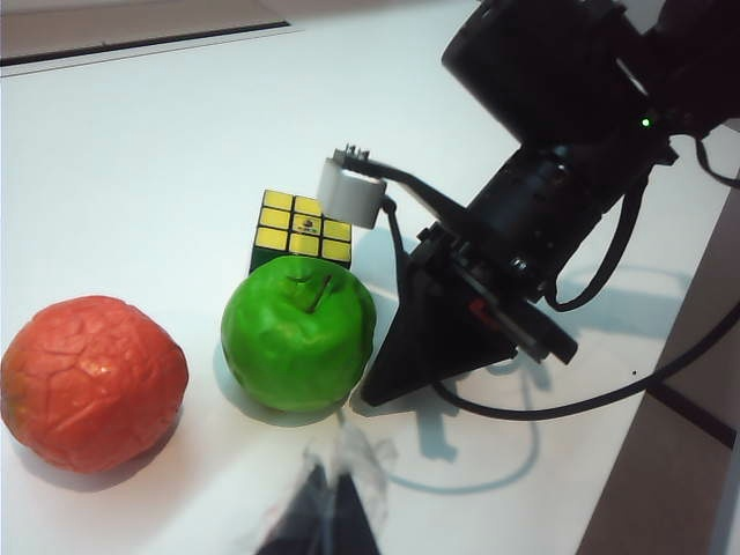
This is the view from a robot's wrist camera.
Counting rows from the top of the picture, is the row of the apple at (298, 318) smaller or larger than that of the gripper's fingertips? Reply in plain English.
The row number is smaller for the apple at (298, 318).
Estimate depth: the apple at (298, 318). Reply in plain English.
Maybe 25.1 centimeters.
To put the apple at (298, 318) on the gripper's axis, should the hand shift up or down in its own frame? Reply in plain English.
It's down in the gripper's frame.
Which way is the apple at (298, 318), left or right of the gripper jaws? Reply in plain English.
left
